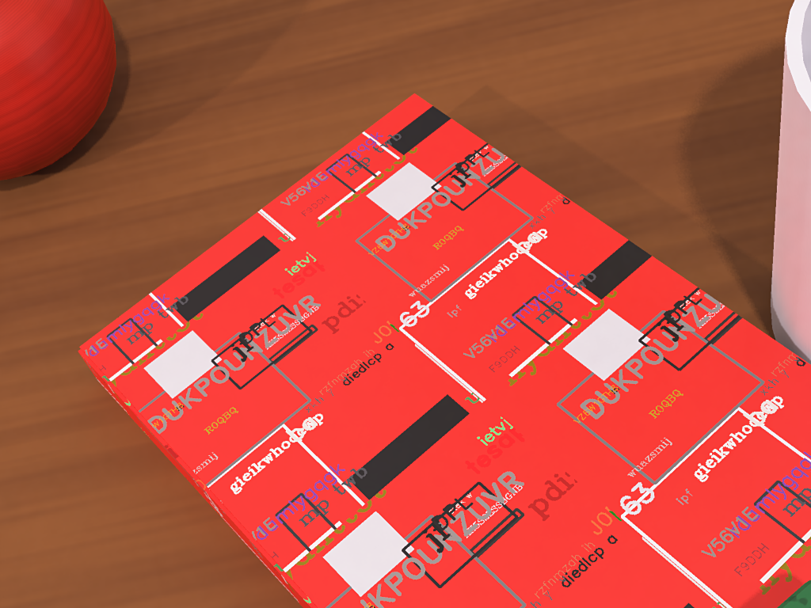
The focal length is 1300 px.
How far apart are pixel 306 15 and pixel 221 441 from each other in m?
0.176

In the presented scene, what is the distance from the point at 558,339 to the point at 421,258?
0.046 meters

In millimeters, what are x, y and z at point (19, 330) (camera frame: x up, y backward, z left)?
(-8, -379, 112)

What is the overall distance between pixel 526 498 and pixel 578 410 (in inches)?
1.02

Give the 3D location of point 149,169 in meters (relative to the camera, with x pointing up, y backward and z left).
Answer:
(0.042, -0.409, 0.081)

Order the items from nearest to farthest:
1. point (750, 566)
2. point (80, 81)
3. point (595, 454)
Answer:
point (750, 566) → point (595, 454) → point (80, 81)

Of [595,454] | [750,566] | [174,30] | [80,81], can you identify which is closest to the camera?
[750,566]

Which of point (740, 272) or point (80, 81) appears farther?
point (80, 81)

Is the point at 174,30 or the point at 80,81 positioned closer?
the point at 80,81

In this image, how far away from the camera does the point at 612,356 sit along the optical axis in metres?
0.315

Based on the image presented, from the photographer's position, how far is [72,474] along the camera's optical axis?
34.5cm

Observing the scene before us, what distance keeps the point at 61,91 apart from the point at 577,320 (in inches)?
6.57

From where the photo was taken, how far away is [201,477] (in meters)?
0.317

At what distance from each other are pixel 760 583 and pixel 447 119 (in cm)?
16.2

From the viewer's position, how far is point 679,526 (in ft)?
0.938

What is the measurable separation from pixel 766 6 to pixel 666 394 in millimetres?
155

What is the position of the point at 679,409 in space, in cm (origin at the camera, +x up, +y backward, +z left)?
(-2.5, -30.3, -6.4)

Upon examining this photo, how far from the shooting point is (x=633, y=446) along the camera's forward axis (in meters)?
0.300

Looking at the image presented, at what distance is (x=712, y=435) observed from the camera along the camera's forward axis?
0.298 metres

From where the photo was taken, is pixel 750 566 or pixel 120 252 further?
pixel 120 252

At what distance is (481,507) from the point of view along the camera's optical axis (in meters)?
0.298

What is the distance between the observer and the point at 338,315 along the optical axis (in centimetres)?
33.9

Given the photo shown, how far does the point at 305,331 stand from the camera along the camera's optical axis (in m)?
0.338
